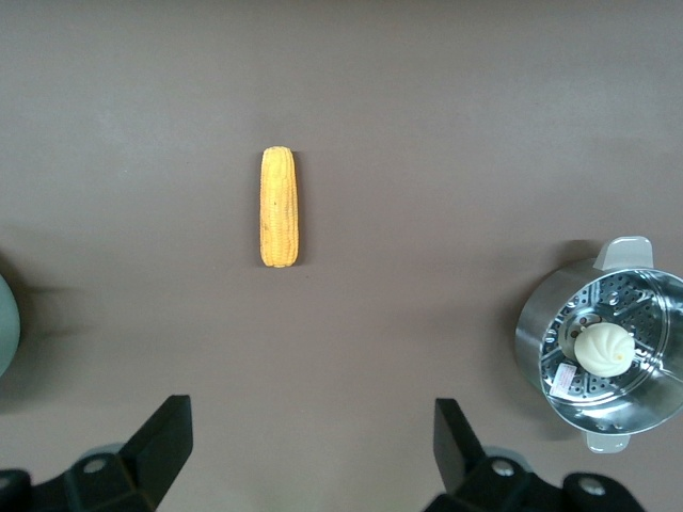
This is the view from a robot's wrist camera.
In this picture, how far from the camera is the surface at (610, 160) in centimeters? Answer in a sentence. The surface at (610, 160) sits about 57.5cm away.
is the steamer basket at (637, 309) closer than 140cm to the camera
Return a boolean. true
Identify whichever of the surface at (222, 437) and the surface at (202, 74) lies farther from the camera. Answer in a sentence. The surface at (222, 437), it's more distant.
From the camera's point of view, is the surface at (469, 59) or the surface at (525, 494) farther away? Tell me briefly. Probably the surface at (469, 59).
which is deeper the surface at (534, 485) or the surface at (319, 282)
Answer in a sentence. The surface at (319, 282), it's more distant.
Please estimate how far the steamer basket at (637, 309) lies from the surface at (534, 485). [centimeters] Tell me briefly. 65.2cm or so.
